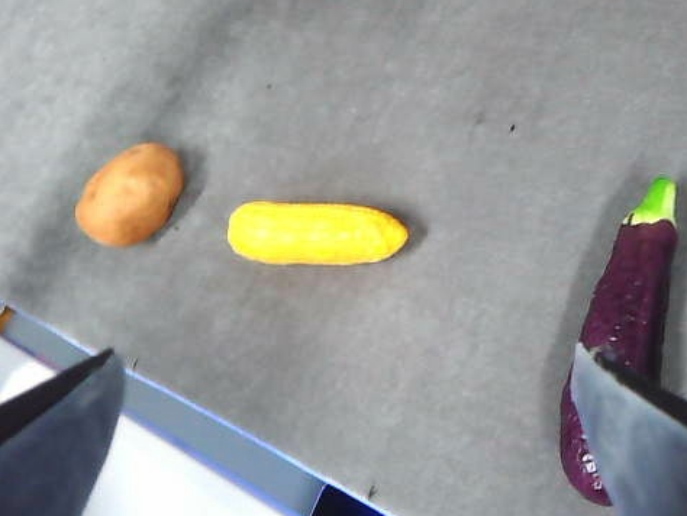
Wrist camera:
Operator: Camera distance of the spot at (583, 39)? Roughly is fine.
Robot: ~17 inches.
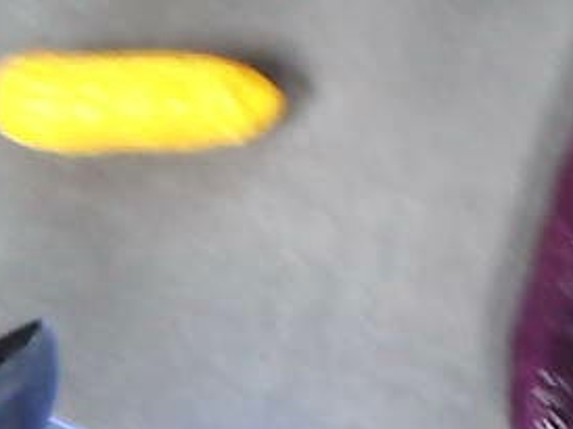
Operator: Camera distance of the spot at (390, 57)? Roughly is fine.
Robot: ~15 inches.
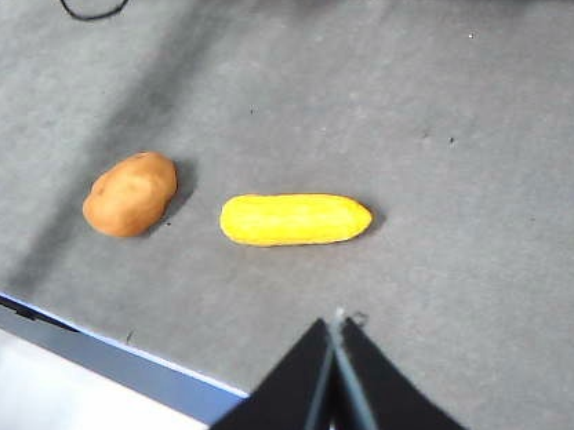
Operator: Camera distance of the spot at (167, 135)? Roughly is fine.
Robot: ~27 inches.
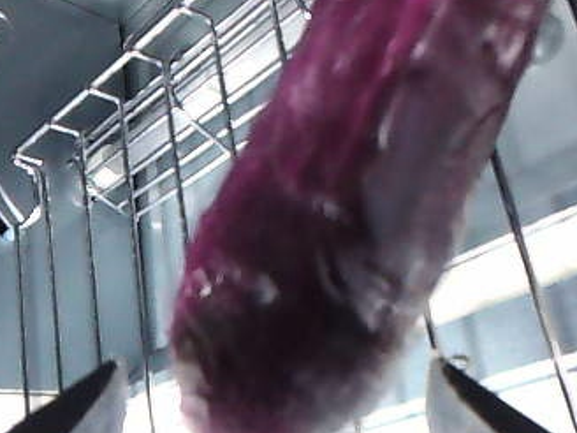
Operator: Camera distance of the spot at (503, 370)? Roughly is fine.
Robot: ~9 inches.
